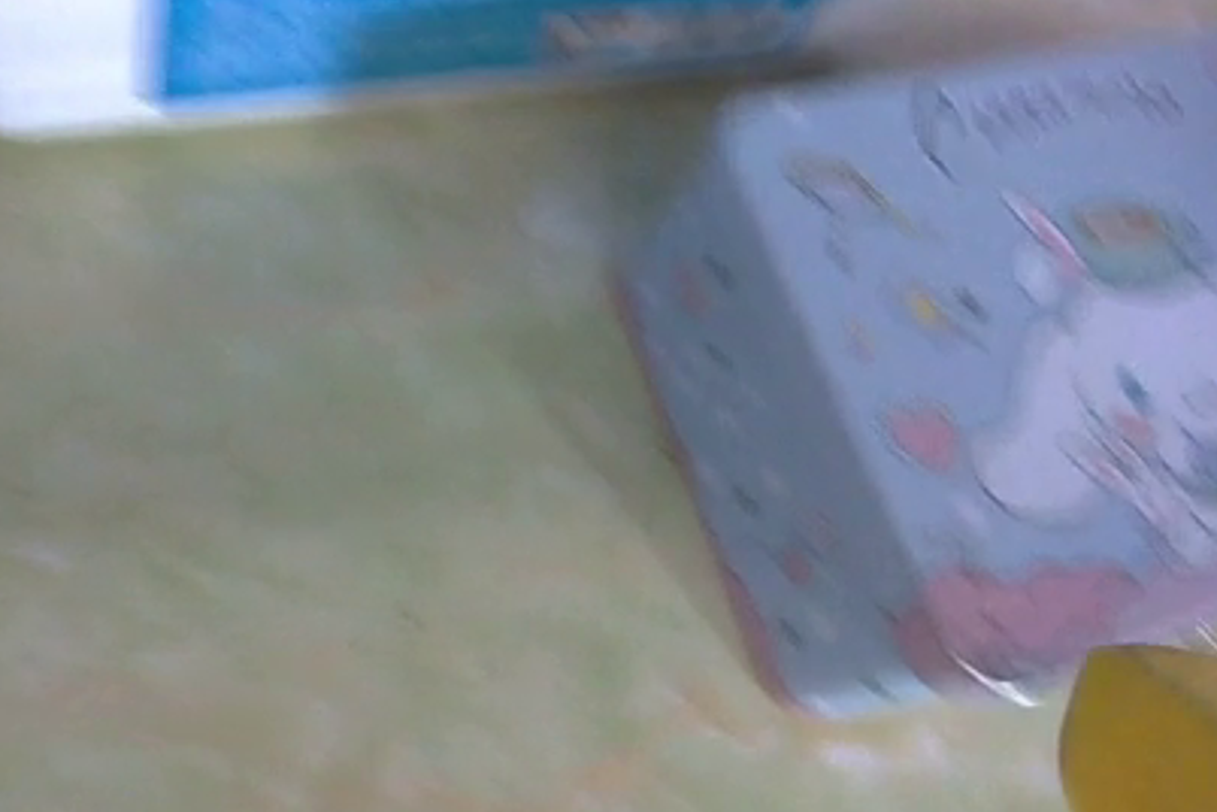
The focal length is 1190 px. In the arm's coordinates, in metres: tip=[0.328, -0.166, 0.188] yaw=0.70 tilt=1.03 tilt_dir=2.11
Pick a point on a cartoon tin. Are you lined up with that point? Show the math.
Cartoon tin: at (1036, 380)
Going straight down, the gripper lands at: (249, 794)
Gap right in the picture ≈ 0.147 m
Gap up in the picture ≈ 0.079 m
Picture right, in the arm's axes = (cos(yaw), sin(yaw)) = (cos(0.70), sin(0.70)) = (0.765, 0.644)
Picture up, in the arm's axes = (-sin(yaw), cos(yaw)) = (-0.644, 0.765)
Move = gap right × picture right + gap up × picture up = 0.147 × (0.765, 0.644) + 0.079 × (-0.644, 0.765) = (0.062, 0.155) m
Goal = tip + move = (0.328, -0.166) + (0.062, 0.155) = (0.390, -0.011) m
Length of the move = √(0.062² + 0.155²) = 0.167 m
Lined up (within 0.02 m)? 0.167 ≥ 0.02, so no
